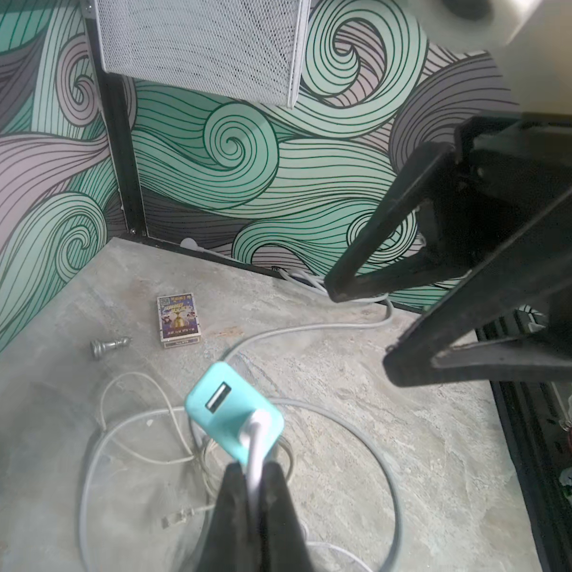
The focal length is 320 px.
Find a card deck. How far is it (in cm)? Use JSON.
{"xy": [178, 321], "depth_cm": 49.8}
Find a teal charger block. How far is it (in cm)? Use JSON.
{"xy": [234, 421], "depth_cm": 12.9}
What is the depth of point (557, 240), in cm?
8.8
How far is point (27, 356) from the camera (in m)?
0.461
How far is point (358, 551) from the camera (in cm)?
33.0
